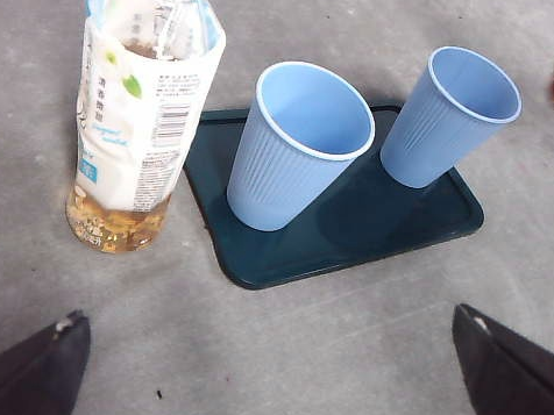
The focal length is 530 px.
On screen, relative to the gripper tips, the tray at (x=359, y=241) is higher.
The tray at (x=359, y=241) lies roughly 31.8 centimetres from the fingertips.
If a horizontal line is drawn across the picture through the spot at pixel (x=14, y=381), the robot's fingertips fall above it.
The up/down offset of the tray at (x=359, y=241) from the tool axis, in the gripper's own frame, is 11.6 centimetres down.
